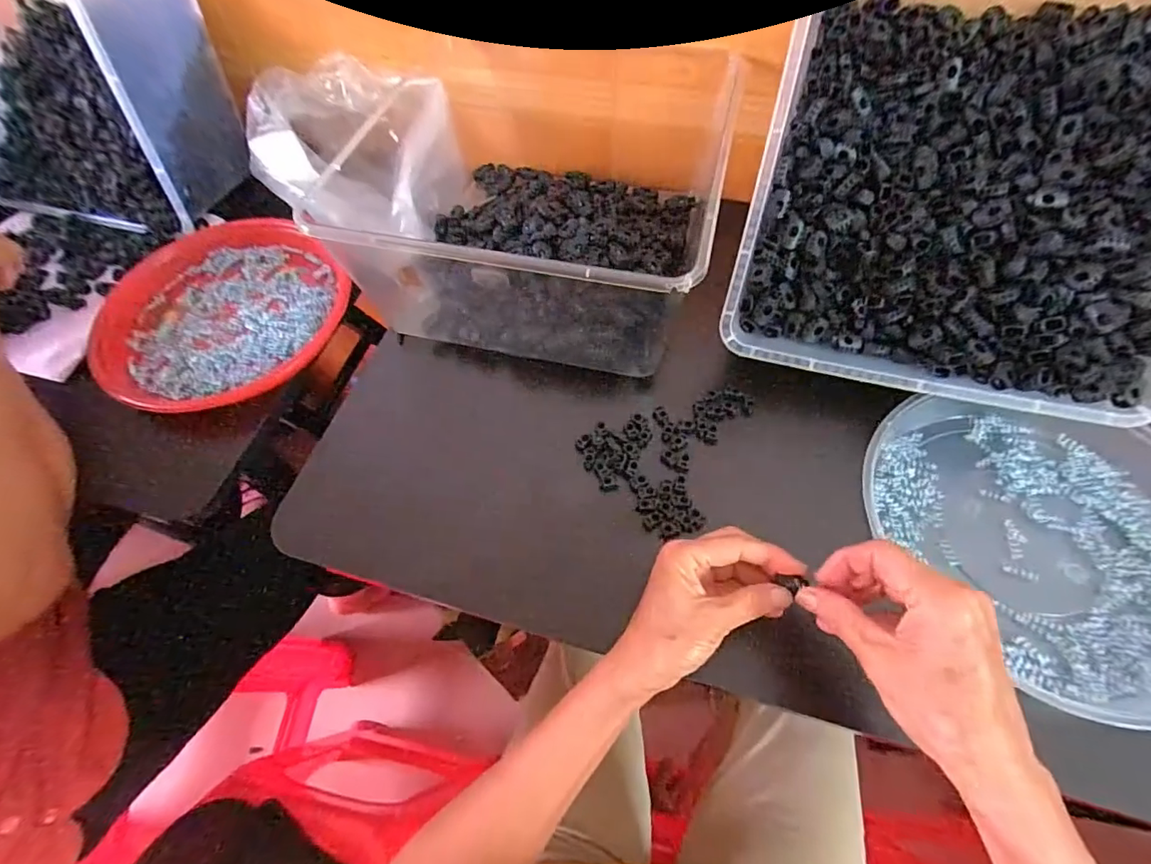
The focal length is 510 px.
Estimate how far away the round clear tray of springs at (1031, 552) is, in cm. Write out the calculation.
Opposite edges: (1060, 418), (1063, 711)
True size ≈ 20.6 cm
Size in pixels = √((1063 - 1060)² + (711 - 418)²) = 293 px
Depth = focal length × true size / size in pixels = 510 × 20.6 / 293 = 35.9 cm
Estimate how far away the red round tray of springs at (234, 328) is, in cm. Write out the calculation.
Opposite edges: (93, 380), (335, 259)
True size ≈ 27.3 cm
Size in pixels = √((335 - 93)² + (380 - 259)²) = 271 px
Depth = focal length × true size / size in pixels = 510 × 27.3 / 271 = 51.4 cm
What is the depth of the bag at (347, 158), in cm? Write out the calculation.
Opposite edges: (248, 152), (461, 152)
True size ≈ 22.8 cm
Size in pixels = 461 - 248 = 213 px
Depth = focal length × true size / size in pixels = 510 × 22.8 / 213 = 54.6 cm
